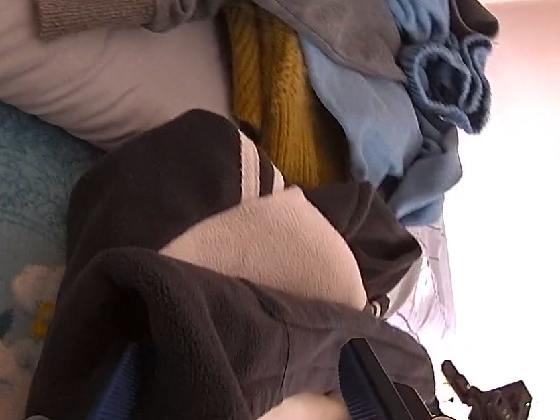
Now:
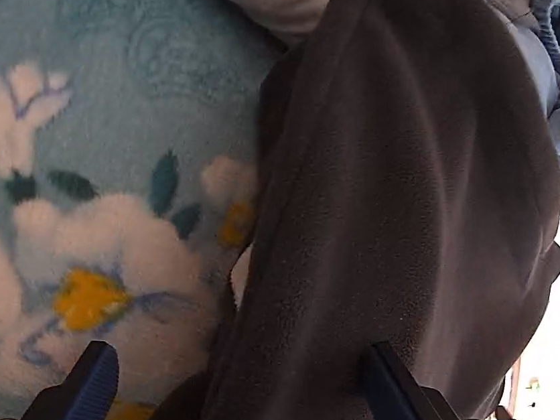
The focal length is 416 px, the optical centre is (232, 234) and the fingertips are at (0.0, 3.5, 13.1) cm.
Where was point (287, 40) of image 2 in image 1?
[97, 144]
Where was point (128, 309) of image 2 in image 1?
out of view
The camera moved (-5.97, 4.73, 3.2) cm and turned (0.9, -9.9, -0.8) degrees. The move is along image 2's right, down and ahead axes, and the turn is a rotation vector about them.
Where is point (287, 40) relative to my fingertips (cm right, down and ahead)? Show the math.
Same point in image 1: (97, 144)
Lens distortion: too large to triangulate
Depth ~ 18.5 cm
Right of the camera ~ 2.7 cm
Down from the camera ~ -9.4 cm
From the fingertips = (right, down, depth) - fingertips = (2.7, -9.4, 18.5) - (0.0, 3.5, 13.1) = (2.7, -12.9, 5.4) cm
Is that point where the fingertips would close? no
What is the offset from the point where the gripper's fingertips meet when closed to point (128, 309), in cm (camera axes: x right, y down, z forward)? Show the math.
Same point in image 1: out of view, so can't triangulate
Depth ~ 13.0 cm
Right of the camera ~ -3.4 cm
Down from the camera ~ 2.4 cm
From the fingertips = (right, down, depth) - fingertips = (-3.4, 2.4, 13.0) - (0.0, 3.5, 13.1) = (-3.4, -1.1, -0.1) cm
Is that point where the fingertips would close? maybe
